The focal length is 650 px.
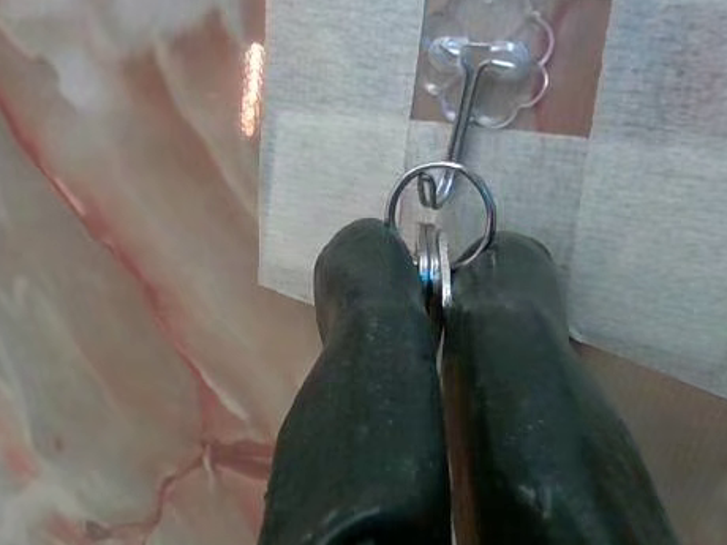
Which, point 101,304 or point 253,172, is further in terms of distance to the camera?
point 101,304

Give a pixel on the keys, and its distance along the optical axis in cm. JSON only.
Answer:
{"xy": [430, 269], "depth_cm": 10.5}

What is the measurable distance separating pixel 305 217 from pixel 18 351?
0.136 m

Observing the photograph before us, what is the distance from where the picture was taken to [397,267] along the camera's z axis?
3.71 inches

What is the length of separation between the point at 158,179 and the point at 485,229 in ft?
0.280

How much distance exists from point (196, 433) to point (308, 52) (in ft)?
0.372

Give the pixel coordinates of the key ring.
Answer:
(440, 204)

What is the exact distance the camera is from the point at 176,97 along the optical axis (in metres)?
0.143

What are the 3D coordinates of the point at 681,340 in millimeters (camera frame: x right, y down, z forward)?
(53, 11, 105)

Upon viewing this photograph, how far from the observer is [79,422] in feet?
0.691

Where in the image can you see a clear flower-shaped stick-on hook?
(478,57)

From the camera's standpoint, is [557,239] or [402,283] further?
[557,239]

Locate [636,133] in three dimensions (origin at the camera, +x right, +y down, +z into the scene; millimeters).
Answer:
(43, -22, 98)

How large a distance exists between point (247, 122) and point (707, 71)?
8.7 cm

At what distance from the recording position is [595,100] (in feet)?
0.325

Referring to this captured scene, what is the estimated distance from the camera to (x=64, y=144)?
0.168 metres

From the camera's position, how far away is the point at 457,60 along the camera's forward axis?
0.107 metres

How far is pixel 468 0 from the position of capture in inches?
4.07

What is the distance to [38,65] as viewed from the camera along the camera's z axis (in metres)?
0.163

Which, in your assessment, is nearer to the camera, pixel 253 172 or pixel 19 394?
pixel 253 172
